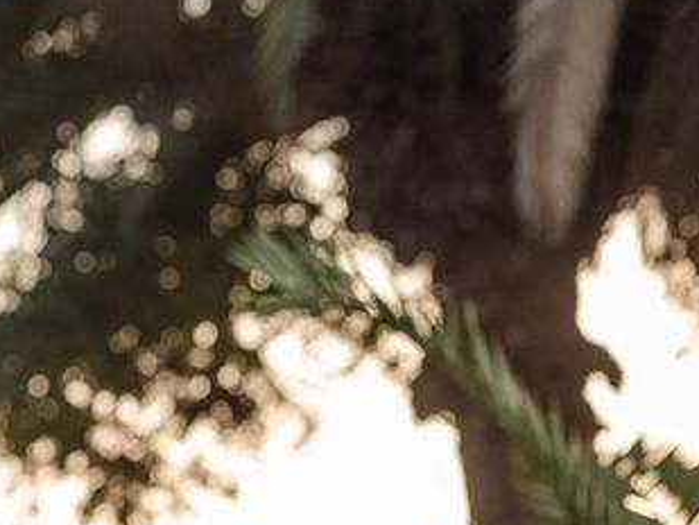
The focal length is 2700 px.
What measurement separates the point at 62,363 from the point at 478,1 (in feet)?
14.0

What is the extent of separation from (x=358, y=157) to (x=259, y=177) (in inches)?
125

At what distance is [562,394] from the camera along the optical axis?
12.6 meters

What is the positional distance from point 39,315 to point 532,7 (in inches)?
237

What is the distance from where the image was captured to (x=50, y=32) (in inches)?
549

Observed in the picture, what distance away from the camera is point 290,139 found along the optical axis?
1445cm

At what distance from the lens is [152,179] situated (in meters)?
14.9

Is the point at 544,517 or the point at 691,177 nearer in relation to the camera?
the point at 544,517

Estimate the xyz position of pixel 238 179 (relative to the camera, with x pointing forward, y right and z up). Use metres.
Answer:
(15.75, -0.65, 0.48)

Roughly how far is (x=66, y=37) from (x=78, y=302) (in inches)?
59.0

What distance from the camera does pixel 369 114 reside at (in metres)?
12.4

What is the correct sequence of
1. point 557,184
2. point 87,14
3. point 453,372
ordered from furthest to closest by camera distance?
1. point 87,14
2. point 557,184
3. point 453,372

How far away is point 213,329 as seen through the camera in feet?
54.2

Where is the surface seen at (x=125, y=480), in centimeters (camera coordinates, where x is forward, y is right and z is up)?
(1668, -138, -135)

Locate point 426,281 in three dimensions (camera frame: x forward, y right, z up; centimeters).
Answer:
(1358, 38, -10)

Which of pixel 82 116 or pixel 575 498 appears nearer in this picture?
pixel 575 498

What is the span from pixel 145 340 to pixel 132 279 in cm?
94

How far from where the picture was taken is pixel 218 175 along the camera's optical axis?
614 inches

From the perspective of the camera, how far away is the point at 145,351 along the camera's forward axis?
645 inches

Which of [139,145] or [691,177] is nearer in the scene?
[691,177]

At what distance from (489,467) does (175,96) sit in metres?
2.77

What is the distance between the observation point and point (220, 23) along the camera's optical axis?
14.8 m

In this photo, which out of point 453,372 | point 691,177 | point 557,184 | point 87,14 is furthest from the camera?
point 87,14
